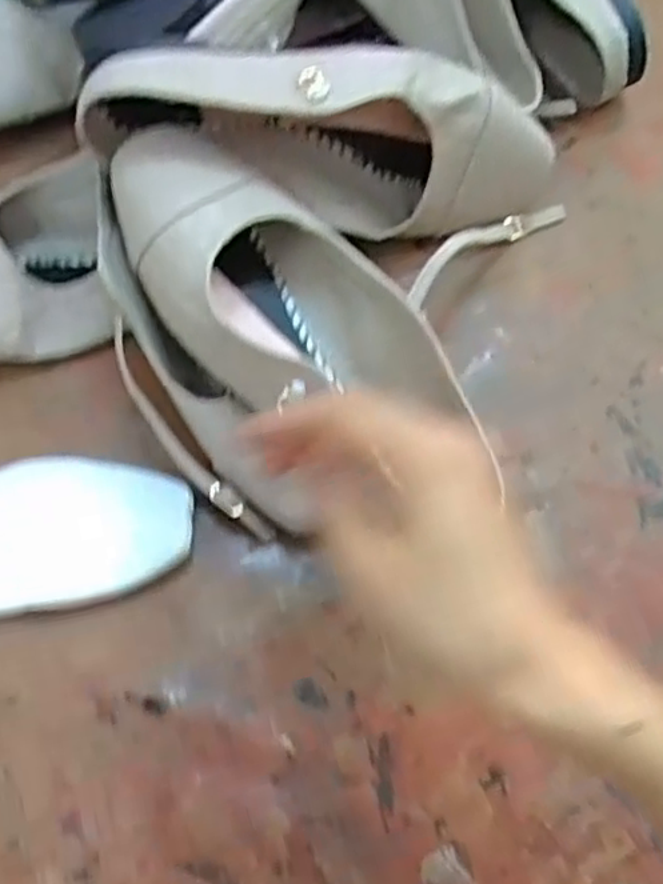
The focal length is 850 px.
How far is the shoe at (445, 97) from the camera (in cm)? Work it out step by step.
Edge pixels: (100, 64), (537, 200)
True size across the view ≈ 23.6 cm
Apparent size = √((537 − 100)² + (200 − 64)²) = 458 px
Depth = focal length × true size / apparent size = 850 × 23.6 / 458 = 43.8 cm
